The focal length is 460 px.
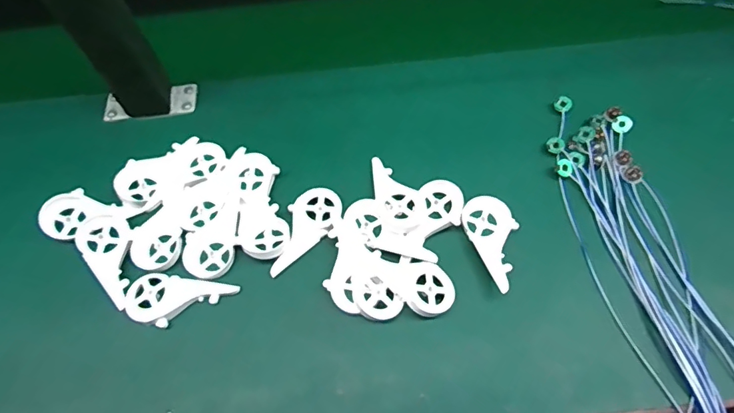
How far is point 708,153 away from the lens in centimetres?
46.8

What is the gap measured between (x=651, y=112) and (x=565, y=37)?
13.2 cm

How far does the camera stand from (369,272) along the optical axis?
397 mm

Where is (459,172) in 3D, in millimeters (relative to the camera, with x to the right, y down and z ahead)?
(94, -34, 463)

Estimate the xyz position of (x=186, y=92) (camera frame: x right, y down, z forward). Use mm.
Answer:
(-206, -131, 524)

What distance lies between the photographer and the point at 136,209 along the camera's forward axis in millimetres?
449

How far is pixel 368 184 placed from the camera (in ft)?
1.49

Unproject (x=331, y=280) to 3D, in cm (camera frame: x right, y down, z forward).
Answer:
(-3.1, 6.5, 40.2)

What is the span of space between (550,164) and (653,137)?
12.0 centimetres

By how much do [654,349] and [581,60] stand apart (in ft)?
1.04

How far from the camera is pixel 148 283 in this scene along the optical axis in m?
0.41

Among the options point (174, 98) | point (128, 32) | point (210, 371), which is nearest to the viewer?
point (210, 371)

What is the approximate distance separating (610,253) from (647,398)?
0.12 meters

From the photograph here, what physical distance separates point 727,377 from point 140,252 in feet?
1.69

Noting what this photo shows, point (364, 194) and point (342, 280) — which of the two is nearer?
point (342, 280)

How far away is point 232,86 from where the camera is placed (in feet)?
1.74

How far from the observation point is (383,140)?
1.567 feet

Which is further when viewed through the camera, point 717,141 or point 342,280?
point 717,141

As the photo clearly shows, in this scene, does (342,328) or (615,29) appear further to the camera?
(615,29)

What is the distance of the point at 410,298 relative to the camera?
1.260ft

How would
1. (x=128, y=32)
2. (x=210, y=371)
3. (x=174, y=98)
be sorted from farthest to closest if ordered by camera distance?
(x=174, y=98) → (x=128, y=32) → (x=210, y=371)

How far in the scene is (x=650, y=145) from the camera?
478mm

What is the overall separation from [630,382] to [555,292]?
0.09 metres
